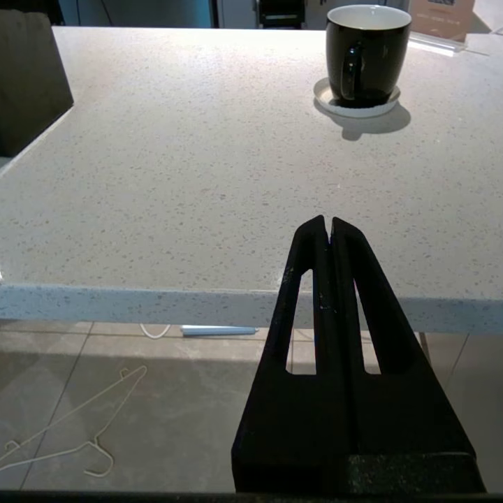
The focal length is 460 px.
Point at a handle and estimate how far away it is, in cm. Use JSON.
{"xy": [352, 63], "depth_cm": 47.8}
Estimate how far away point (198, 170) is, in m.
0.44
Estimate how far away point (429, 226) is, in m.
0.38
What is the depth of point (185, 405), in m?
1.18
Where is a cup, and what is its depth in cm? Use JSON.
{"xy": [367, 28], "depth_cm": 48.7}
